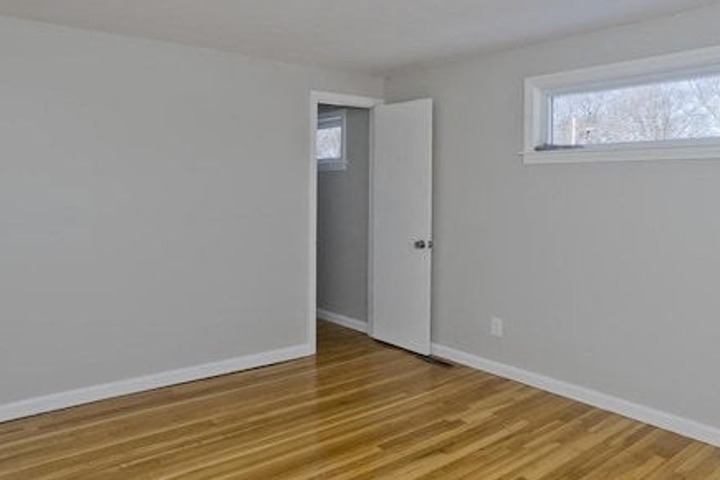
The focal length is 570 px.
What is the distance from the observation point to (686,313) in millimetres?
3197

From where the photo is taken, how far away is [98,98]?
11.6ft

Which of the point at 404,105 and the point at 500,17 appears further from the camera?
the point at 404,105

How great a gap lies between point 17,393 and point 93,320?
0.56 meters

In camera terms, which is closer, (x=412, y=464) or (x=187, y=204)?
(x=412, y=464)

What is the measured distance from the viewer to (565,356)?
149 inches

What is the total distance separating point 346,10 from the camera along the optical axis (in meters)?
3.07

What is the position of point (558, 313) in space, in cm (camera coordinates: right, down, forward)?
(131, 48, 381)

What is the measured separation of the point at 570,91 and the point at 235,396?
296 cm

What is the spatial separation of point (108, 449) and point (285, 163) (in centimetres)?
232

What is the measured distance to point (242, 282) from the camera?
4.28 metres

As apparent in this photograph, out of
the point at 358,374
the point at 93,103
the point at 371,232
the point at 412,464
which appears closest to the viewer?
the point at 412,464

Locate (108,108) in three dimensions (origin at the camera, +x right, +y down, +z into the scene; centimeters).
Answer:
(-159, -83, 357)

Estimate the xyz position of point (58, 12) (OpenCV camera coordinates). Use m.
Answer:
(-1.67, -1.26, 3.11)

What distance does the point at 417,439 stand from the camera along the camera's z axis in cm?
314

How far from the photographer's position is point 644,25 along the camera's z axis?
3.26m

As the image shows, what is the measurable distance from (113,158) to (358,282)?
2.64 m

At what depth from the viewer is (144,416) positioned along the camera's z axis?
3.43 meters

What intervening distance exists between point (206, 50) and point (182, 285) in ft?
5.39

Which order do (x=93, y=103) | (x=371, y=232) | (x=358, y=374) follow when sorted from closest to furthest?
(x=93, y=103)
(x=358, y=374)
(x=371, y=232)

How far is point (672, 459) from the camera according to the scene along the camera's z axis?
294cm

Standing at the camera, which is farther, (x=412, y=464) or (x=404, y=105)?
(x=404, y=105)

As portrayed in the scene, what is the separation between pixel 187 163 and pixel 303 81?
1162 mm
